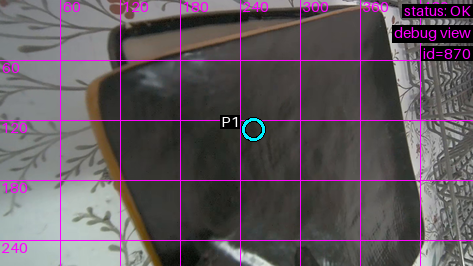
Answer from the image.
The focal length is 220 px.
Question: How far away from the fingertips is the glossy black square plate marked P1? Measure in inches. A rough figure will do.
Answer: 2 inches.

